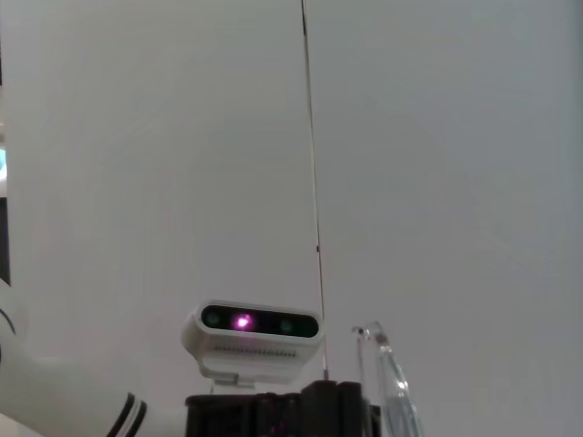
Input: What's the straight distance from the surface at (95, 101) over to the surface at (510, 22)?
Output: approx. 54.3cm
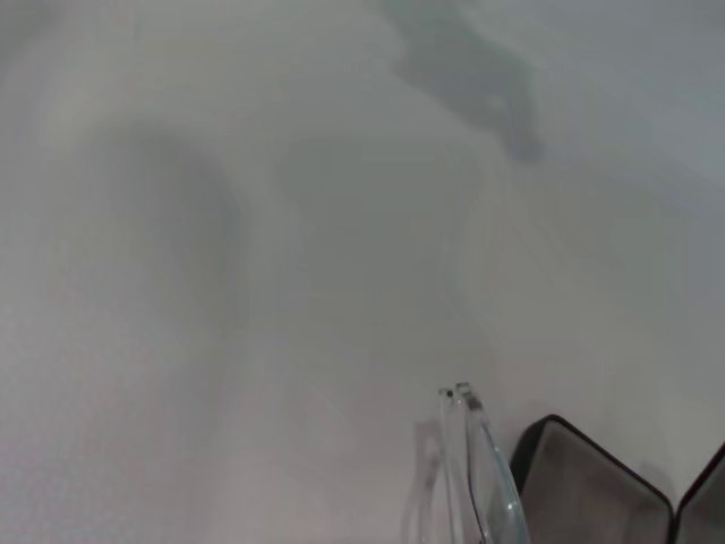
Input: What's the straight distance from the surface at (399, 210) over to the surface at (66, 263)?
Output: approx. 13.2cm
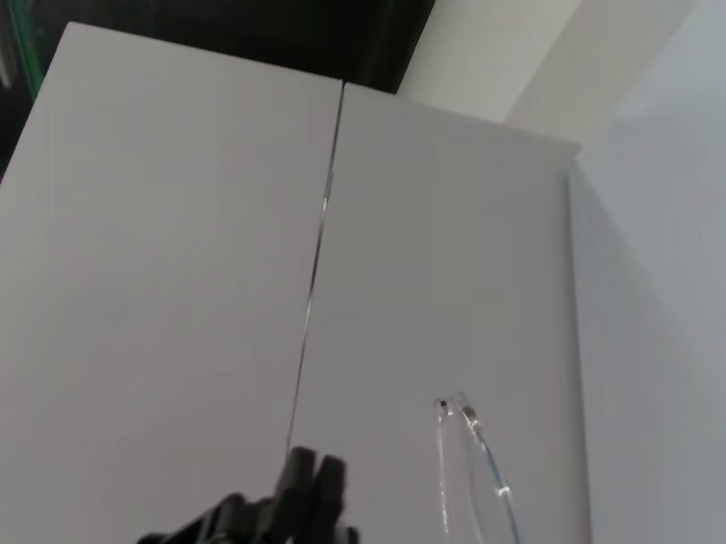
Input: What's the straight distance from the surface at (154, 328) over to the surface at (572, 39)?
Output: approx. 91.3cm
